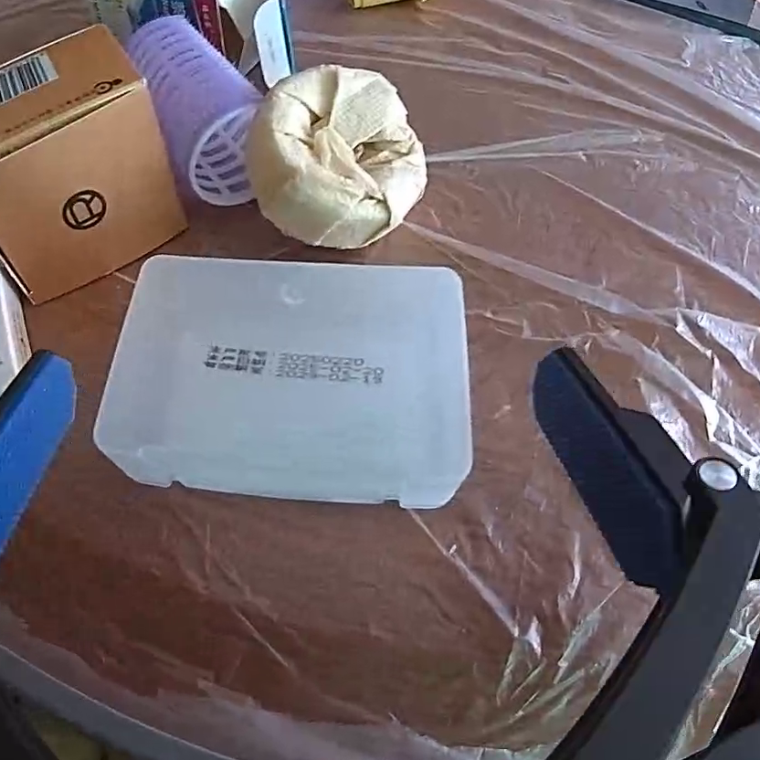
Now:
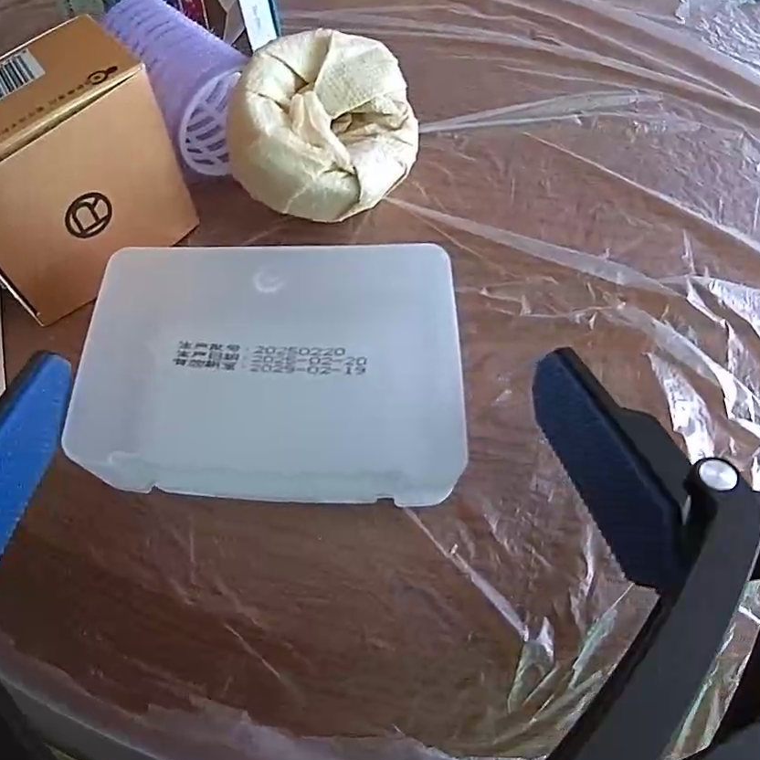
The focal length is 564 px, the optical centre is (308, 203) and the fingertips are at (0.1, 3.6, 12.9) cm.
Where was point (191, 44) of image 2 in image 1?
[211, 74]
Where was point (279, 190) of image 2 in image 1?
[318, 223]
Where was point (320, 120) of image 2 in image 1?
[344, 152]
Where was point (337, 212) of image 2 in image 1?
[364, 238]
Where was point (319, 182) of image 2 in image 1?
[355, 211]
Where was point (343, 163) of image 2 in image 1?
[373, 190]
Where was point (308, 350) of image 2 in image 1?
[330, 359]
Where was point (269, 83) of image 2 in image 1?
[292, 122]
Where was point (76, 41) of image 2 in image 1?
[90, 49]
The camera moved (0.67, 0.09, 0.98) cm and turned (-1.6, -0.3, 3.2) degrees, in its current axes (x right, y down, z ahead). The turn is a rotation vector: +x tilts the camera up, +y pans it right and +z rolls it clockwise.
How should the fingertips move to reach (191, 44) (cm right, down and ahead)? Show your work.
Same point in image 1: (211, 74)
Lens distortion: too large to triangulate
Estimated depth ≈ 15.9 cm
Right of the camera ≈ -3.5 cm
Down from the camera ≈ -4.7 cm
From the fingertips = (right, down, depth) - fingertips = (-3.5, -4.7, 15.9) - (0.1, 3.6, 12.9) = (-3.6, -8.3, 3.0) cm
Between the fingers? no
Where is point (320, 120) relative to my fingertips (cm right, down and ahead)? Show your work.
Same point in image 1: (344, 152)
Lens distortion: small
With the camera's turn undone = (344, 152) rotated by (1.6, 0.3, -3.2) degrees = (344, 134)
Parallax in x = 344 - 320 = 24 px
Pixels from centre = 344 - 308 = 36 px
Depth = (focal length × move right - pixels from centre × move ahead) / parallax = (564 × 0.67 - 36 × 0.98) / 24 = (377.88 - 35.28) / 24 = 342.6 / 24 = 14.3 cm
Right of the camera = (x - centre x) × depth / focal length = (320 - 308) × 14.3 / 564 = 0.3 cm
Down from the camera = (y - centre y) × depth / focal length = (120 - 203) × 14.3 / 564 = -2.1 cm
From the fingertips = (right, down, depth) - fingertips = (0.3, -2.1, 14.3) - (0.1, 3.6, 12.9) = (0.2, -5.7, 1.4) cm
Between the fingers? no
